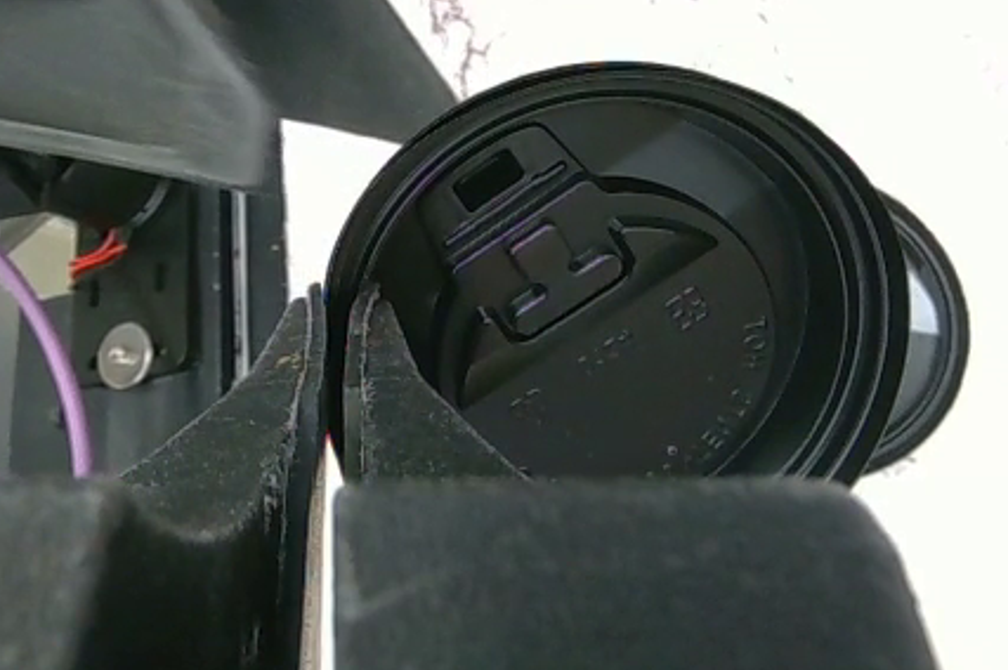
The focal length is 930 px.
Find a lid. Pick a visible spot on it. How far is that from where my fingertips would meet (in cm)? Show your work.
Where the fingertips would meet: at (345, 321), depth ≈ 14.9 cm
Lid: at (631, 263), depth ≈ 15.7 cm
Ahead = object depth - fingertip depth = 15.7 - 14.9 = 0.8 cm
Right of the fingertips ≈ 4.8 cm
Down from the fingertips ≈ -0.9 cm
Total distance = √(ahead² + right² + down²) = √(0.8² + 4.8² + (-0.9)²) = 4.9 cm
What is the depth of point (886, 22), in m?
0.311
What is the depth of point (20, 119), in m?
0.133
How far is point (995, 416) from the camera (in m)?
0.266
